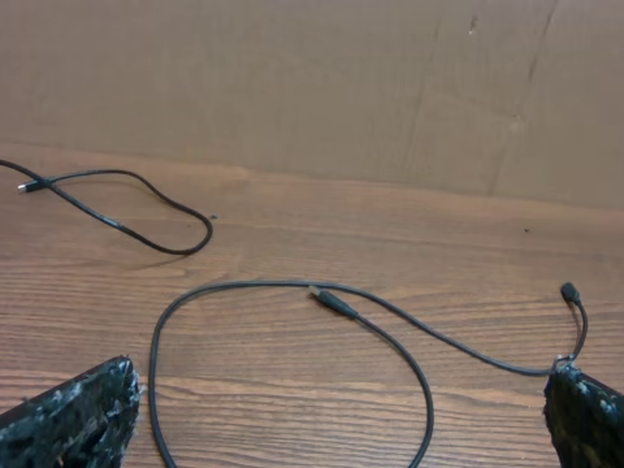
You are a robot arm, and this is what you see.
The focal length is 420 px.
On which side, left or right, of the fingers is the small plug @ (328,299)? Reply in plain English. The small plug @ (328,299) lies to the gripper's left.
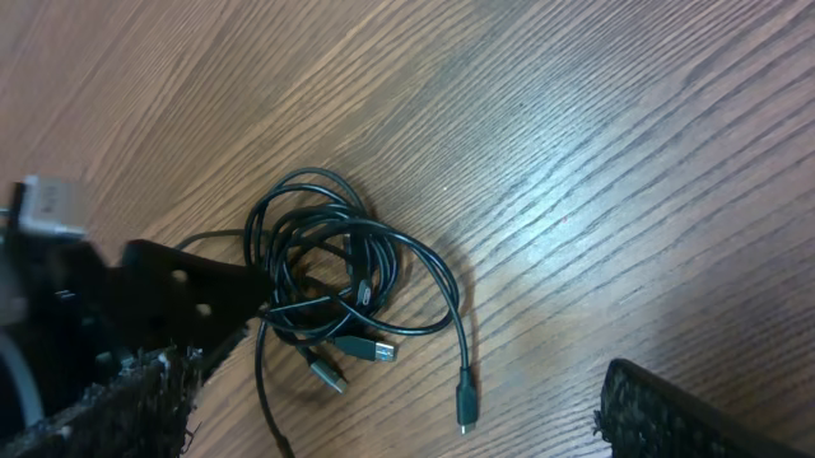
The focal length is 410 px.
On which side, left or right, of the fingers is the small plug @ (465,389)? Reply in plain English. The small plug @ (465,389) lies to the gripper's right.
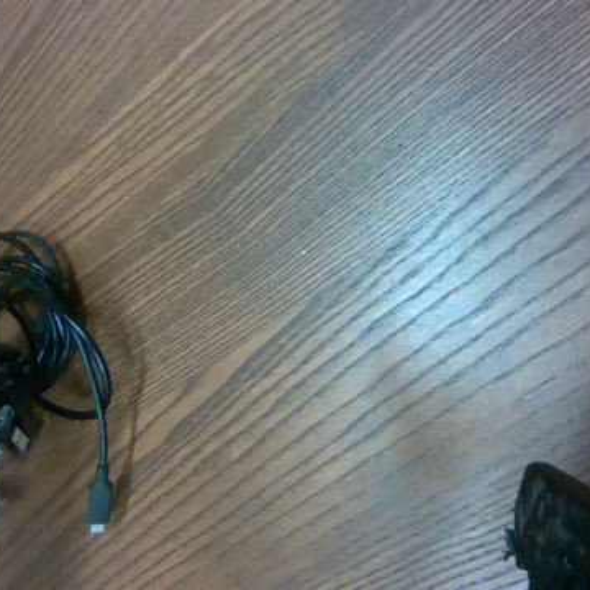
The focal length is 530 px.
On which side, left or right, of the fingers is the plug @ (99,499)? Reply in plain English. The plug @ (99,499) lies to the gripper's left.
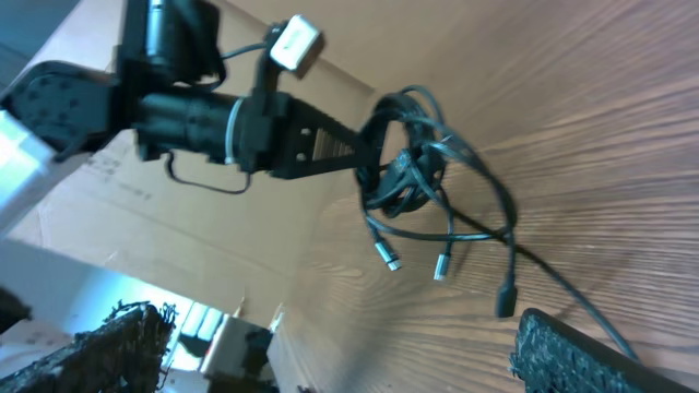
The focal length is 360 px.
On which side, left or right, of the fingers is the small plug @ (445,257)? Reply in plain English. The small plug @ (445,257) lies to the gripper's right.
